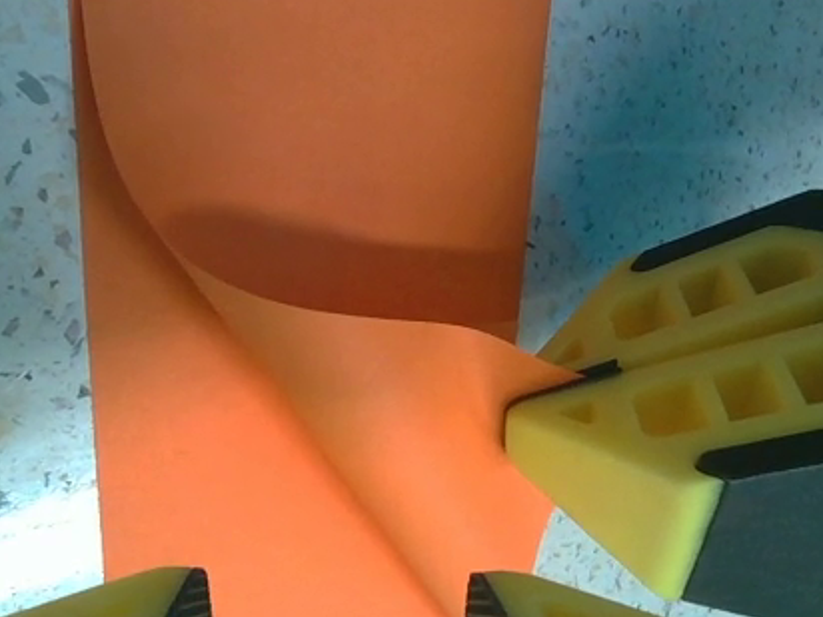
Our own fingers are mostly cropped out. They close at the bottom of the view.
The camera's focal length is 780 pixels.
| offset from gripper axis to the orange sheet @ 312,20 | 0 in left, then 2 in up |
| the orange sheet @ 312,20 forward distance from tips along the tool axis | 3 in |
